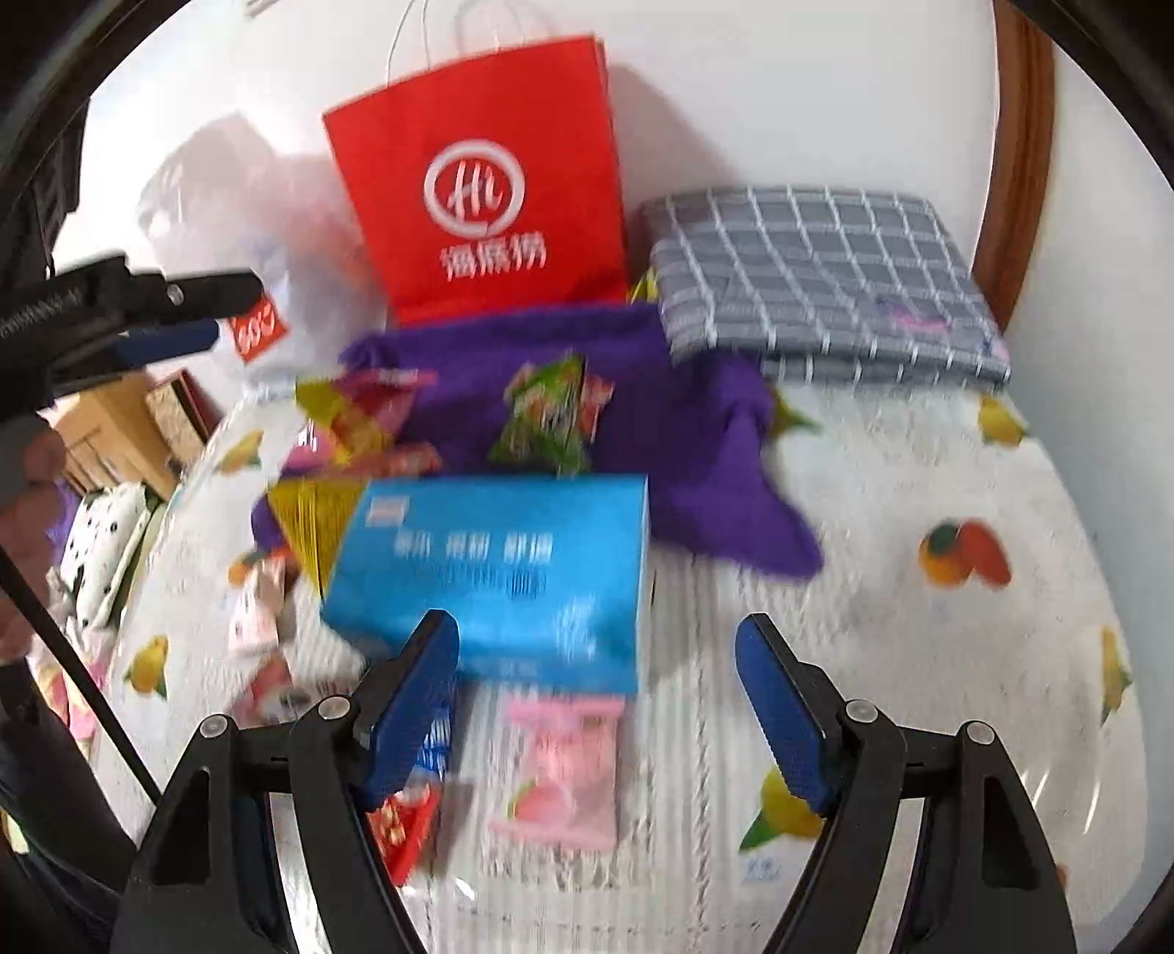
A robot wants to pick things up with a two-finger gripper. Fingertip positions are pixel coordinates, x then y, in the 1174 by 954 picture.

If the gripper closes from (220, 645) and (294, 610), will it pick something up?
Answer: Yes

